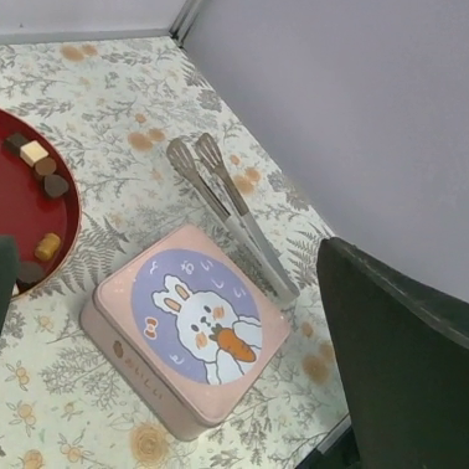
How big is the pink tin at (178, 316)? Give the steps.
Actual span: about 18.2 cm
Edges: (131, 260), (244, 394)
Apparent span = sqrt((244 - 131)^2 + (394 - 260)^2) = 175 px
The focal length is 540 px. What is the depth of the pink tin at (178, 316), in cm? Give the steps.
Distance from the camera = focal length * actual span / apparent span = 540 * 18.2 / 175 = 56.2 cm
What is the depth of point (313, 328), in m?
0.729
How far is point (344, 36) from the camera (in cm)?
88.6
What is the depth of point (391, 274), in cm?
11.0
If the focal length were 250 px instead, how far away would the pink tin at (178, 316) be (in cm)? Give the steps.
Distance from the camera = focal length * actual span / apparent span = 250 * 18.2 / 175 = 26.0 cm
